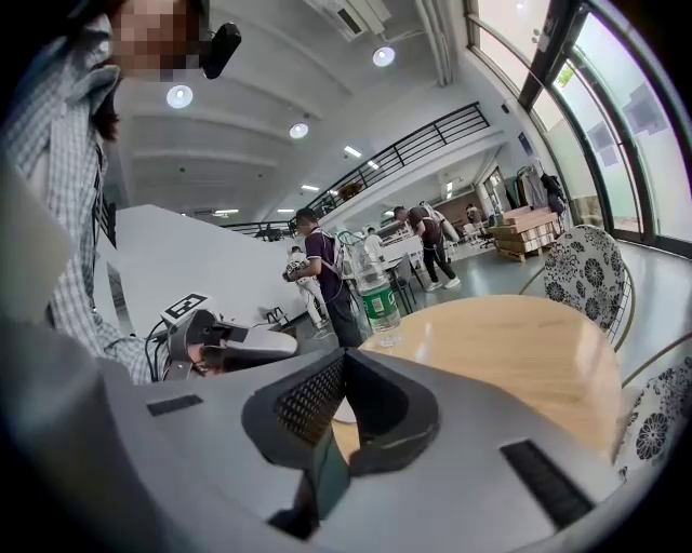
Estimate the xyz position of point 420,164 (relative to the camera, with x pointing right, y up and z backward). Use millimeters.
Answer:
(1704, 2454, -3234)

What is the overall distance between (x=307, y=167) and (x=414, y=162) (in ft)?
10.318

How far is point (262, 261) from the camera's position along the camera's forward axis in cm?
352.4

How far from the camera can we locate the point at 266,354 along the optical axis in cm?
14.3

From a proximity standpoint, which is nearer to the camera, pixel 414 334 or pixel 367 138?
pixel 414 334

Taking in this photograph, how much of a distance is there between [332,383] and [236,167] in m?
5.922

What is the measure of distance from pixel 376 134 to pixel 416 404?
17.588 ft

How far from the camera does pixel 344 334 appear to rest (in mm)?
1332

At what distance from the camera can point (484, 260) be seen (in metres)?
2.697

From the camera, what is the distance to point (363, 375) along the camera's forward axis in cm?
8.4

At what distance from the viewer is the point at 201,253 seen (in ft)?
7.942

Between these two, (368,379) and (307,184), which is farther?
(307,184)

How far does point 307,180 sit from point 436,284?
4.846 m

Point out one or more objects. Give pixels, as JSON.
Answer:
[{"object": "table", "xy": [530, 347]}]

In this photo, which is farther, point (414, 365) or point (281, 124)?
point (281, 124)

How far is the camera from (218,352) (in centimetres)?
13.1

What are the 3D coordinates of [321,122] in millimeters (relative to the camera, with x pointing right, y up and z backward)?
(-678, 4016, -3527)

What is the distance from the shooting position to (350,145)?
4006mm
